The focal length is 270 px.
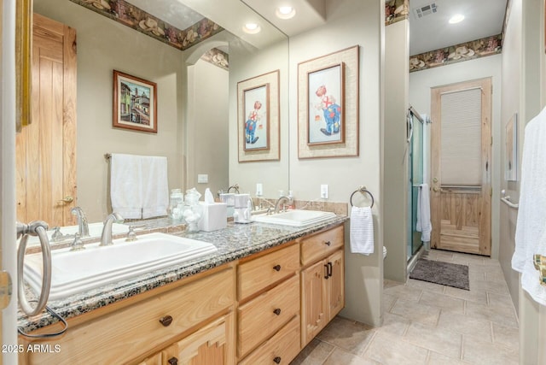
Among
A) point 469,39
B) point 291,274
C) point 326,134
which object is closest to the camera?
point 291,274

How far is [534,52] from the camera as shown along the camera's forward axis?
5.04 ft

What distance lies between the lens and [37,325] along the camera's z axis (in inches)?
24.5

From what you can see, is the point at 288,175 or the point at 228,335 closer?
the point at 228,335

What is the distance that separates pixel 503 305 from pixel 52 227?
3414 mm

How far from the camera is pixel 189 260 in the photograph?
103 centimetres

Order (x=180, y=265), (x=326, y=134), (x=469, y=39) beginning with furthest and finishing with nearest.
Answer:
(x=469, y=39)
(x=326, y=134)
(x=180, y=265)

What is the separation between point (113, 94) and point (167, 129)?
0.32 m

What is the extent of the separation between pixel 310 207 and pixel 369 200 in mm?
504

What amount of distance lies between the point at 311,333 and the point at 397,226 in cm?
167

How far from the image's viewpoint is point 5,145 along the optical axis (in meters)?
0.43

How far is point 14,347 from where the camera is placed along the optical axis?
0.45 m

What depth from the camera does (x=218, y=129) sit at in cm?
198

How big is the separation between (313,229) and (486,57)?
400cm

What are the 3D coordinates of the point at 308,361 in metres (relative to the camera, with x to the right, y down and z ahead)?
(0.23, 1.16, 1.73)

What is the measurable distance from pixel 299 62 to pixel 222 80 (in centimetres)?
83

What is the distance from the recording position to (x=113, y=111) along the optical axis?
4.51 ft

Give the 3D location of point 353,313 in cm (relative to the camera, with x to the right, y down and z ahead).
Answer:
(67, 108, 221)

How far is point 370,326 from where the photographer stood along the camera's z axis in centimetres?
212

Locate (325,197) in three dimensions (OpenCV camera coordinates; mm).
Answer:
(452, 125, 2297)

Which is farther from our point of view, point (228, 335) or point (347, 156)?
point (347, 156)

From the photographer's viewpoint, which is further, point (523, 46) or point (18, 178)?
point (523, 46)

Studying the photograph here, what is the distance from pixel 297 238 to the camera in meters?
1.56
